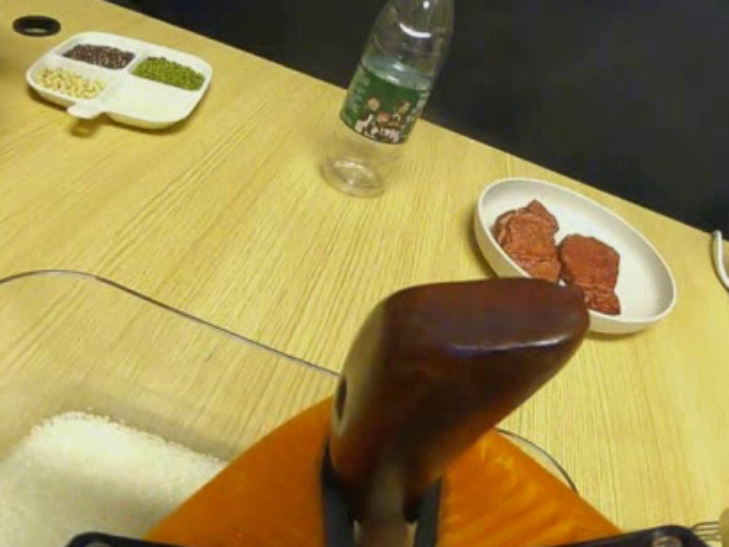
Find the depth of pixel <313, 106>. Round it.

0.58 m

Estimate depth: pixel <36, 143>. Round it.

0.37 m

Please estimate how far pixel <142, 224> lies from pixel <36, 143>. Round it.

0.13 m

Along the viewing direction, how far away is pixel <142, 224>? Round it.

0.35 m

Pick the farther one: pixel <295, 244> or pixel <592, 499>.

Pixel <295, 244>

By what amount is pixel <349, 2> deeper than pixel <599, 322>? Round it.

0.22 m

